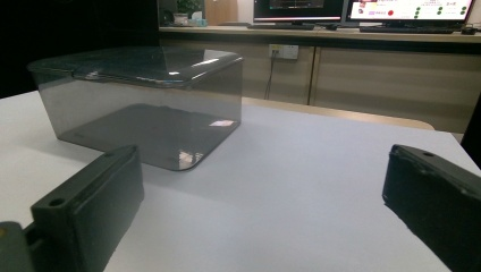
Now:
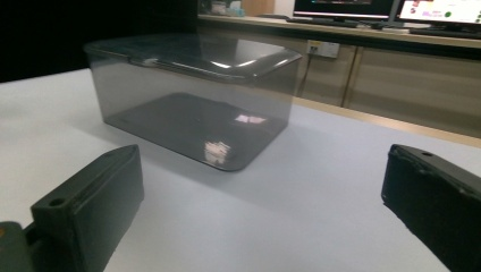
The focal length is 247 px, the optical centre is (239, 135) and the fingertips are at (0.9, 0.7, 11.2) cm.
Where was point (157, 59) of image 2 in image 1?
[97, 71]
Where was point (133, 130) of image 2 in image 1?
[89, 144]
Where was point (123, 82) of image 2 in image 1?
[71, 97]
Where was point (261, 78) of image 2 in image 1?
[199, 80]
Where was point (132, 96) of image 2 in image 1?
[82, 111]
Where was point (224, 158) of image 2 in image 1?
[174, 159]
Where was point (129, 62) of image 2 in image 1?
[74, 77]
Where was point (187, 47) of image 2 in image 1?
[132, 58]
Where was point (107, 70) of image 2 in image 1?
[54, 87]
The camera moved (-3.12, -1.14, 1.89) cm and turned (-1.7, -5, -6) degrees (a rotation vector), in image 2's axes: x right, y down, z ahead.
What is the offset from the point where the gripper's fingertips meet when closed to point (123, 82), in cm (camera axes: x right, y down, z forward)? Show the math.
Same point in image 1: (71, 97)
Lens distortion: small
Without the rotation = (71, 97) rotated by (1.7, 5, 6) degrees = (105, 76)
Shift in x = 105 - 123 = -18 px
Pixels from centre = 105 - 239 = -134 px
Depth = (focal length · move right - pixels from centre · move ahead) / shift = (247 · (-3.12) - (-134) · 1.89) / (-18) = (-770.64 - (-253.26)) / (-18) = -517.38 / (-18) = 28.7 cm
Right of the camera ≈ -13.7 cm
Down from the camera ≈ -6.3 cm
From the fingertips = (right, down, depth) - fingertips = (-13.7, -6.3, 28.7) - (0.9, 0.7, 11.2) = (-14.6, -7.0, 17.5) cm
Would the fingertips close on that exact spot? no
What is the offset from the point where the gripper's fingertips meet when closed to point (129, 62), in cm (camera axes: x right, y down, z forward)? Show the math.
Same point in image 1: (74, 77)
Lens distortion: small
Without the rotation = (74, 77) rotated by (1.7, 5, 6) degrees = (109, 57)
Shift in x = 109 - 129 = -20 px
Pixels from centre = 109 - 239 = -130 px
Depth = (focal length · move right - pixels from centre · move ahead) / shift = (247 · (-3.12) - (-130) · 1.89) / (-20) = (-770.64 - (-245.7)) / (-20) = -524.94 / (-20) = 26.2 cm
Right of the camera = (x - centre x) · depth / focal length = (129 - 239) · 26.2 / 247 = -11.7 cm
Down from the camera = (y - centre y) · depth / focal length = (62 - 135) · 26.2 / 247 = -7.7 cm
From the fingertips = (right, down, depth) - fingertips = (-11.7, -7.7, 26.2) - (0.9, 0.7, 11.2) = (-12.6, -8.4, 15.0) cm
Would the fingertips close on that exact spot? no
